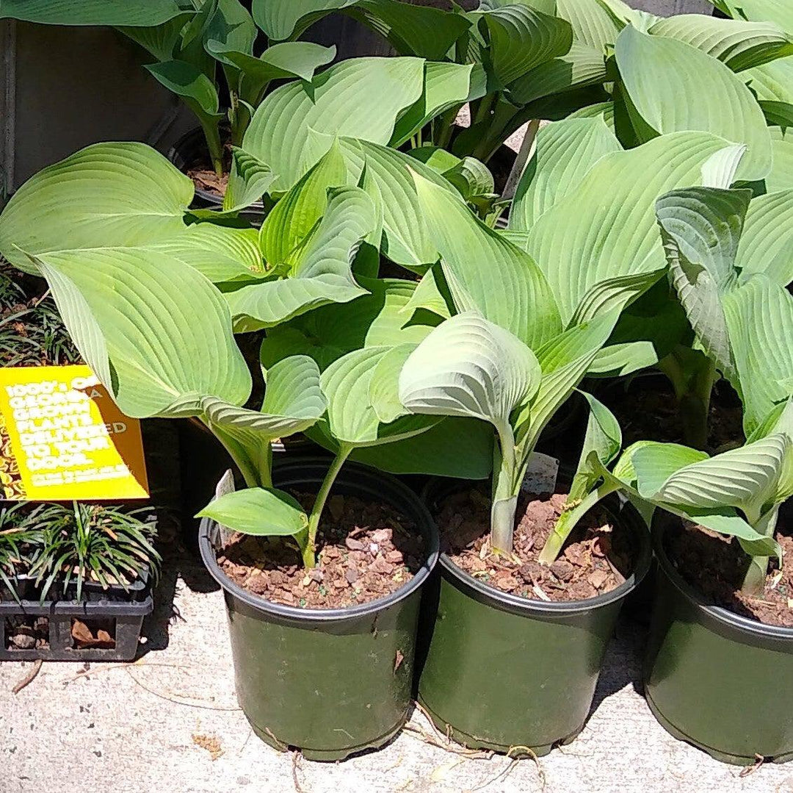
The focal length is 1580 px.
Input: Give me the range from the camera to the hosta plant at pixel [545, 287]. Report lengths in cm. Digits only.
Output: 110.3
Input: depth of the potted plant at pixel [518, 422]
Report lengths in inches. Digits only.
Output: 42.5
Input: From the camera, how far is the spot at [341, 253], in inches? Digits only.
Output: 42.2
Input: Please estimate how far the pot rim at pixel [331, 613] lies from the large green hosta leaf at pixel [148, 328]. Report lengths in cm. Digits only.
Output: 22.8
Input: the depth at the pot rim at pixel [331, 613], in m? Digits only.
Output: 1.063
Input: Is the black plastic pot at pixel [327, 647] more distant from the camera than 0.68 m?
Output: yes
